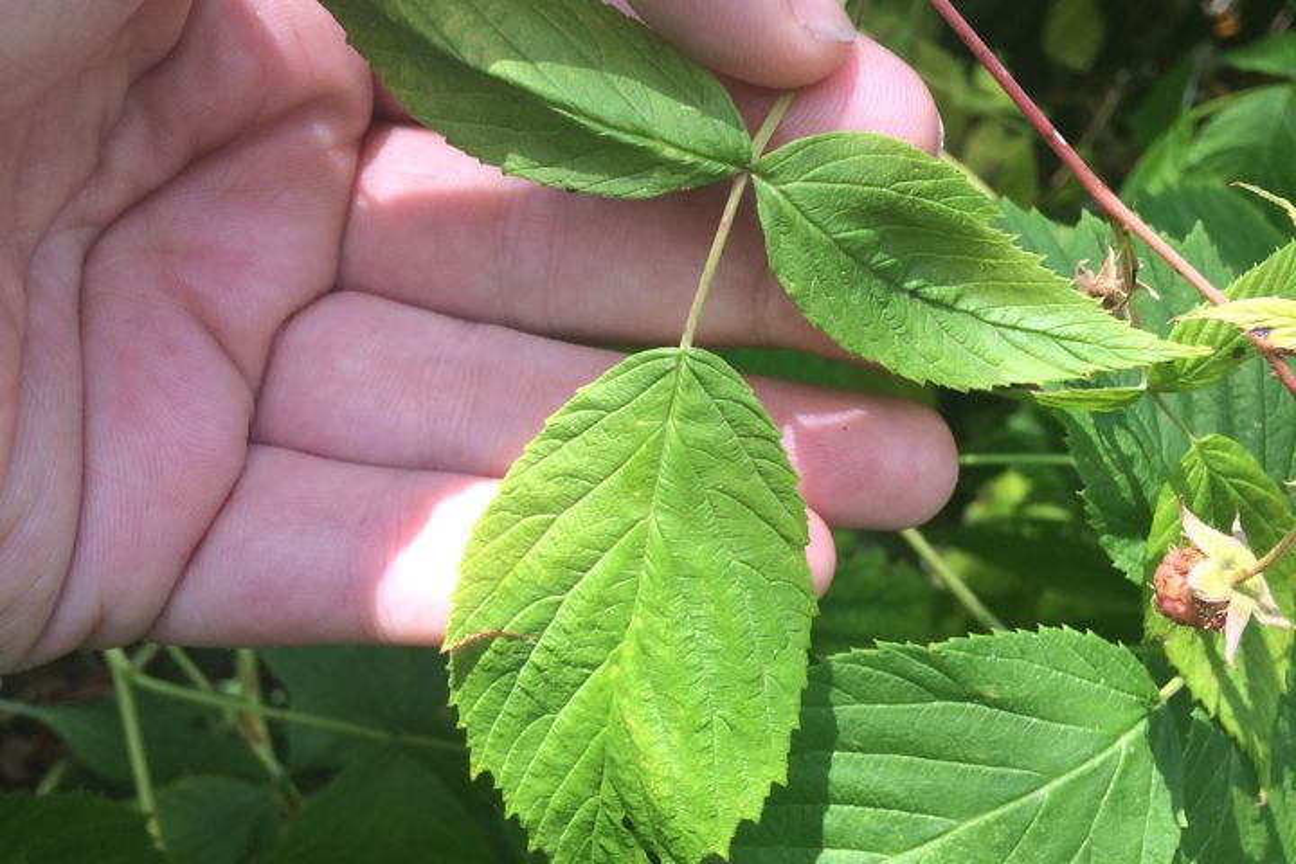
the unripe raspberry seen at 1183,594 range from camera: 9 inches
